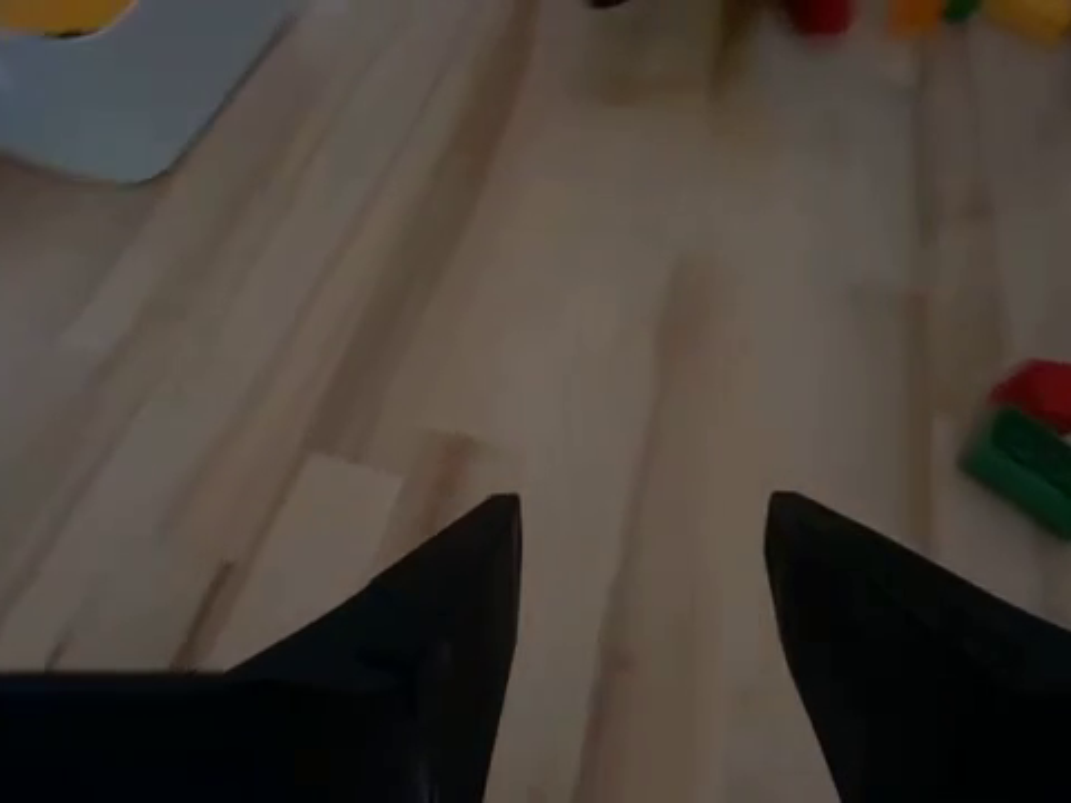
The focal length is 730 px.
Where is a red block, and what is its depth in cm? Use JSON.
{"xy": [1049, 389], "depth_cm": 34.0}
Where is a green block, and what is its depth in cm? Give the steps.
Location: (1054, 480)
Edge pixels: (1022, 510), (1065, 444)
Span in pixels = sqrt((1065 - 1022)^2 + (510 - 444)^2) = 79 px
True span ≈ 3.6 cm
Distance = focal length * true span / span in pixels = 730 * 3.6 / 79 = 33.3 cm
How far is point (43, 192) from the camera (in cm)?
34.2
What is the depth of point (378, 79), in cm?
41.9
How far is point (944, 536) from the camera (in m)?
0.324
